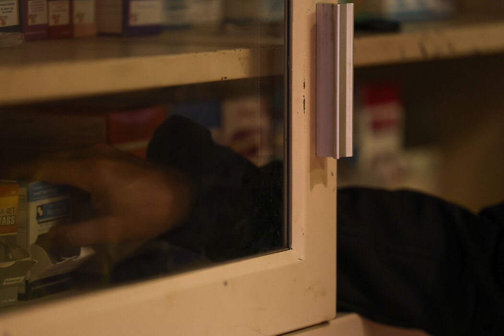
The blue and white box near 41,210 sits 89.8 centimeters from the camera.
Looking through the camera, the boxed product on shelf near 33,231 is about 89.3 centimeters away.
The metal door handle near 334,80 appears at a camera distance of 90.8 centimeters.
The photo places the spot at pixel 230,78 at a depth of 94.5 centimeters.
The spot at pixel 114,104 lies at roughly 93.9 centimeters from the camera.
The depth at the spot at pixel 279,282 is 93.6 centimeters.
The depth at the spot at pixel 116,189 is 93.5 centimeters.
